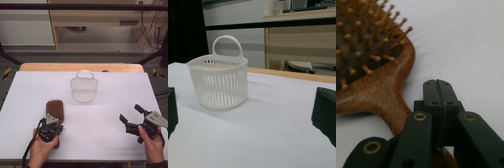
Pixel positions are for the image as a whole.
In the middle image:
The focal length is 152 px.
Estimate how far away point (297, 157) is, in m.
0.206
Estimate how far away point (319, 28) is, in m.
1.192
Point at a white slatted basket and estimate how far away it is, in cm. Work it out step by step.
Pixel: (218, 82)
Edge pixels: (192, 81), (247, 66)
Size in the image = √((247 − 192)² + (81 − 66)²) = 57 px
Real size ≈ 12.0 cm
Depth = focal length × real size ÷ size in the image = 152 × 12.0 ÷ 57 = 32.0 cm
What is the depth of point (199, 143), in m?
0.250
